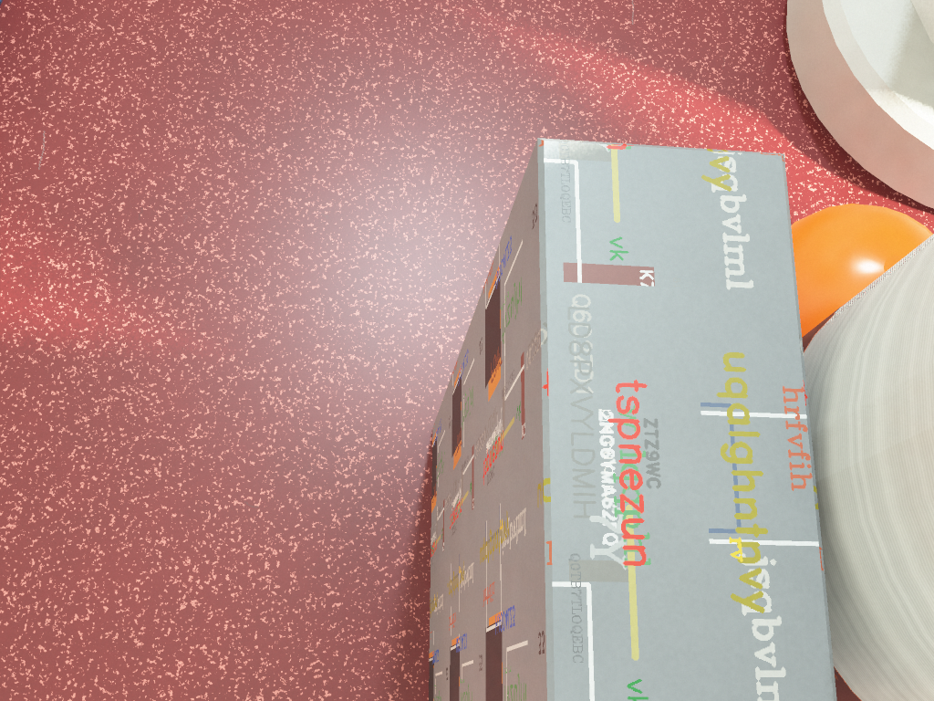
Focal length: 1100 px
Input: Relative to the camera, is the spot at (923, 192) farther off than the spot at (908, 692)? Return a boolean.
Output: True
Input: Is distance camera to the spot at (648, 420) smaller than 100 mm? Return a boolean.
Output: False
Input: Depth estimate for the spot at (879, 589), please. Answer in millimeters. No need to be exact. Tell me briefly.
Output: Approximately 143 mm.
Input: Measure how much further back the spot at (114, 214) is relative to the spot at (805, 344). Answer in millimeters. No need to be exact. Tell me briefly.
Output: 155 mm behind.
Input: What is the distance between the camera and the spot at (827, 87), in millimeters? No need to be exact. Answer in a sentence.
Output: It's roughly 365 mm from the lens.
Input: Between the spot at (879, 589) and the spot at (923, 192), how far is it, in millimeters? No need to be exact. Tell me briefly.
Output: About 256 mm.
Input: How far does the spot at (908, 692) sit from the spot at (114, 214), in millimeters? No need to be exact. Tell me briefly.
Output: 269 mm
